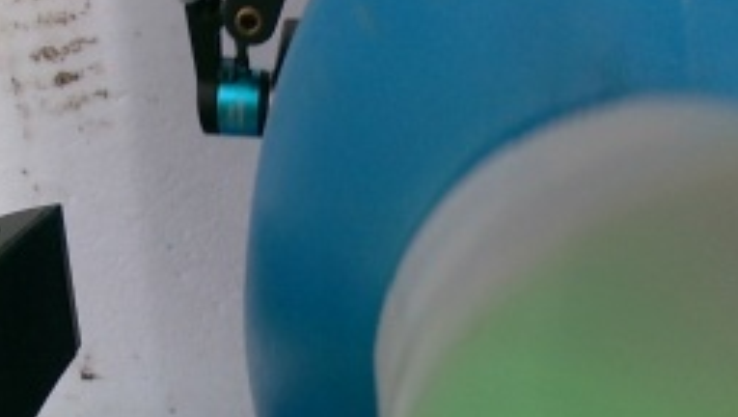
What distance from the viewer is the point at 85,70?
254 millimetres

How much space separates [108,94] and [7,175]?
0.189ft

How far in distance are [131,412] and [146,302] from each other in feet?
0.19

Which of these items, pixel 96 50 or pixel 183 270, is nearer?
pixel 96 50

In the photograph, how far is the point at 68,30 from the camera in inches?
9.82

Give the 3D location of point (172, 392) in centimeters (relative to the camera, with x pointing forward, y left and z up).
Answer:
(29.0, 9.3, -8.7)

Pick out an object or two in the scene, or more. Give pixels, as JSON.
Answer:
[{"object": "cap", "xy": [655, 346]}]

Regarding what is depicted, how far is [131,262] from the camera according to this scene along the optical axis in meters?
0.27

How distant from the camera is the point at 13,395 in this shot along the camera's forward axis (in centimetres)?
8.0

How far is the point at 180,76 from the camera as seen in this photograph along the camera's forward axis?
0.26 metres

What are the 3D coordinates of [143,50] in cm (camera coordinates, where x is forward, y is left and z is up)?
(25.5, 9.4, 6.6)

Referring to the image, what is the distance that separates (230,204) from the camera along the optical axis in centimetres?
27.3

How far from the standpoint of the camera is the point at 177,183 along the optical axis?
0.27 m

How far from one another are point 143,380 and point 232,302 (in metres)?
0.06

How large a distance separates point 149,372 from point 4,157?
0.12m

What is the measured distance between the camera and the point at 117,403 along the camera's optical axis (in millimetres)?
288
